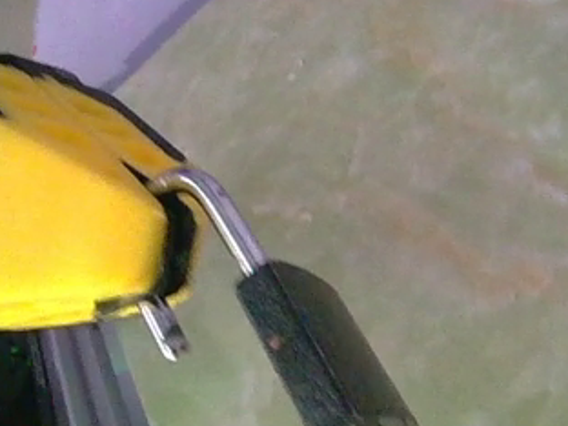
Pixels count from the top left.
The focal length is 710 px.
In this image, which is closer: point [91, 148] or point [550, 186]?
Point [91, 148], I think.
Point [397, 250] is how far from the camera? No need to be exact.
29cm or so.
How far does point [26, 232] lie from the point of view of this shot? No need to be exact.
Approximately 12cm.
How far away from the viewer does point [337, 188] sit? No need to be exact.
I'd estimate 34cm.
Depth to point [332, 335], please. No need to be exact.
The depth is 11cm.
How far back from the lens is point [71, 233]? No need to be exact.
12cm or so.
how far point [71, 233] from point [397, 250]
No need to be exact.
My estimate is 19cm.
